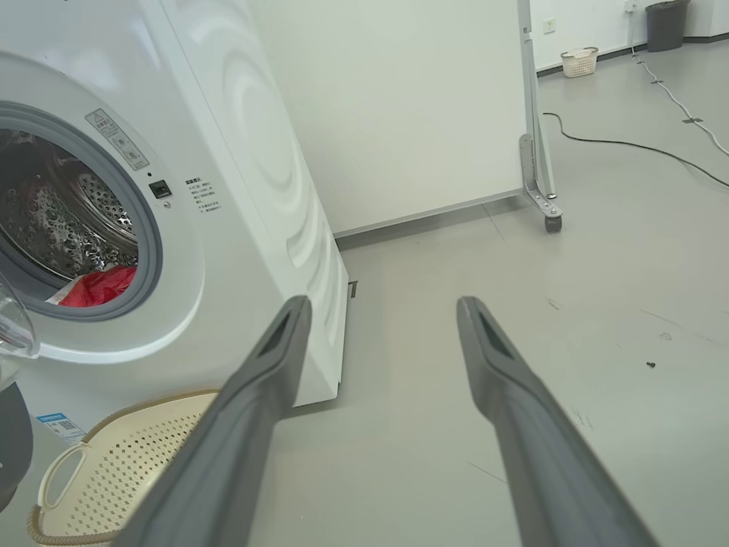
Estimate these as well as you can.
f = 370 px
### Of the dark bin near (665, 22) and pixel (468, 118), which lies nearer to the camera?
pixel (468, 118)

### What distance is there between pixel (468, 118) and the dark bin near (665, 22) (inches)?
about 94.0 inches

### Is the separation between pixel (283, 200) and the camera under 44 inches? Answer yes or no.
yes

### Now determine: pixel (416, 458) or pixel (194, 98), which is farther from the camera?
pixel (416, 458)

### Could you estimate how far pixel (288, 261) is from the camera (inches)?
about 24.8 inches

